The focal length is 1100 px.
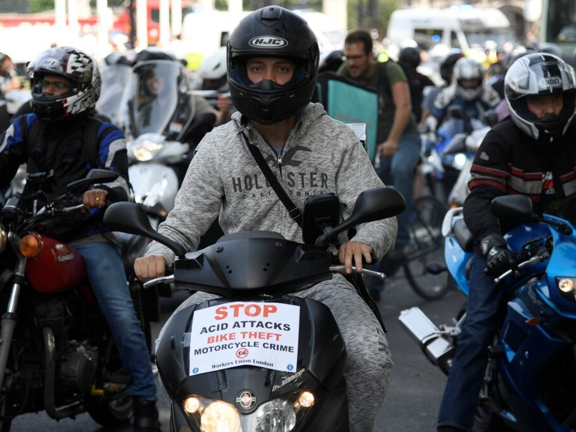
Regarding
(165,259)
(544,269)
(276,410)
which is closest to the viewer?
(276,410)

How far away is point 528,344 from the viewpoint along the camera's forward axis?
470 centimetres

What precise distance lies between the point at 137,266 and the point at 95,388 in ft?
7.00

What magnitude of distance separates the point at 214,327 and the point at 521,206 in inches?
69.2

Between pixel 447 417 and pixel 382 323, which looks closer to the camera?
pixel 382 323

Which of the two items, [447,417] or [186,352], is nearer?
[186,352]

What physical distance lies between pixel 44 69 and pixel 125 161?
0.61m

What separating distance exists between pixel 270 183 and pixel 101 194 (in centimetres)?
142

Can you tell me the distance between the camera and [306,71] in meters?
3.82

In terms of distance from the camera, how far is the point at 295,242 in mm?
3237

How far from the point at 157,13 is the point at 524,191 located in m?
58.0

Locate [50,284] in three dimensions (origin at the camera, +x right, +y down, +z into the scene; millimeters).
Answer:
(-1118, 323, 5166)

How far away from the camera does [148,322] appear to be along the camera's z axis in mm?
6046

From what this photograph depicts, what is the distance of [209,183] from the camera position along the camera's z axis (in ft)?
12.7

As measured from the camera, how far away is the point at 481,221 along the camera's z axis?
16.0 ft

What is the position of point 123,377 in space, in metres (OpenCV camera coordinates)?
(-0.82, 0.80, 5.45)

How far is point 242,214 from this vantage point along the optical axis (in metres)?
3.85

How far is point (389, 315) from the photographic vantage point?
864cm

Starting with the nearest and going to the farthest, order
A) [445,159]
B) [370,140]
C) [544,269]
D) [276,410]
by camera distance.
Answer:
[276,410] → [544,269] → [370,140] → [445,159]

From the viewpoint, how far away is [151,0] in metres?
60.6

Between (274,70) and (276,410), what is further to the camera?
(274,70)

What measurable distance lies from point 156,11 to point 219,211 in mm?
58926

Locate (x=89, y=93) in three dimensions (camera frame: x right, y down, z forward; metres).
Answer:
(-1.01, -0.62, 5.55)
